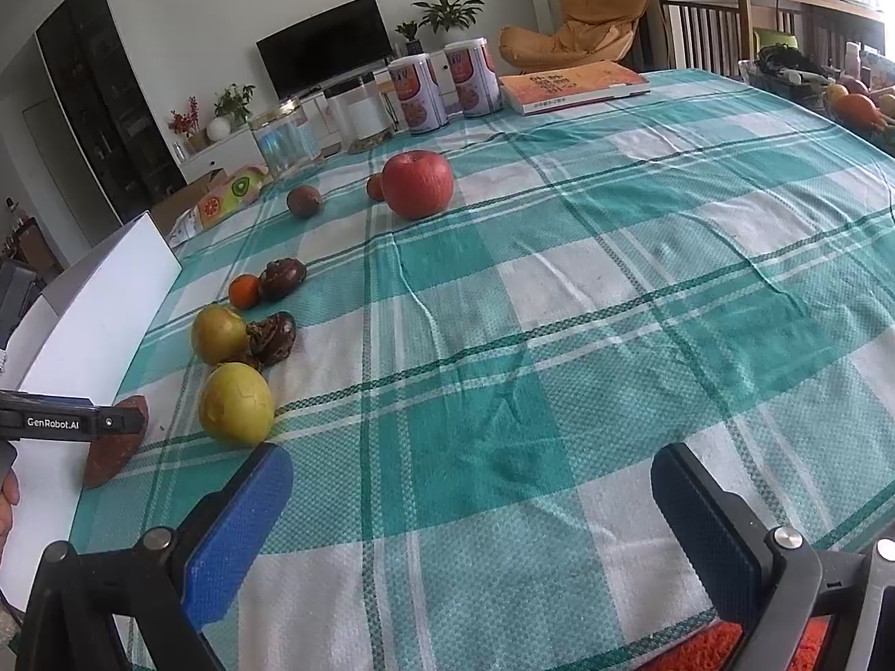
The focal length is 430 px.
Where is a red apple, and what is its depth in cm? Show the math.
Position in the image: (419, 183)
Opposite edges: (383, 192), (453, 176)
Apparent span = sqrt((453 - 383)^2 + (192 - 176)^2) = 72 px
Physical span: about 6.4 cm
Depth = focal length * physical span / apparent span = 430 * 6.4 / 72 = 38.2 cm
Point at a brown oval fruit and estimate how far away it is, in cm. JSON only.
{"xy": [280, 280], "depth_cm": 33.8}
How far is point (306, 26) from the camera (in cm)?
219.7
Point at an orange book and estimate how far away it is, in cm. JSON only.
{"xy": [533, 92], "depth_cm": 55.0}
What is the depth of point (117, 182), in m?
2.40
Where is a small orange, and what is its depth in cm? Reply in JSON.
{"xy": [246, 286], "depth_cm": 34.8}
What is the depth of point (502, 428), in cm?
20.5
